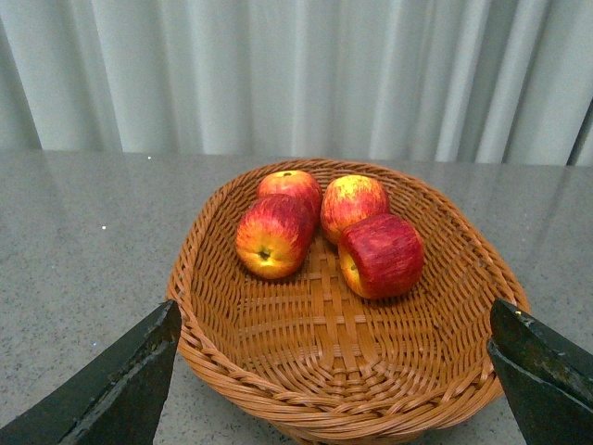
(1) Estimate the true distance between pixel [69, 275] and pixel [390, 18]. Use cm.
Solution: approximately 55.9 cm
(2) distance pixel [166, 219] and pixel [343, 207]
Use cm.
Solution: approximately 23.5 cm
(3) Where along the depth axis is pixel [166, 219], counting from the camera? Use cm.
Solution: approximately 45.9 cm
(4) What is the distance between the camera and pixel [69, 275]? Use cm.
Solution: approximately 35.7 cm
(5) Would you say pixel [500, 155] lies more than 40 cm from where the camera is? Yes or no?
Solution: yes
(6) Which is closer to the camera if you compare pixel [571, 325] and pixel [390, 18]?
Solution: pixel [571, 325]
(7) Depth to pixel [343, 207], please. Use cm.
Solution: approximately 34.5 cm
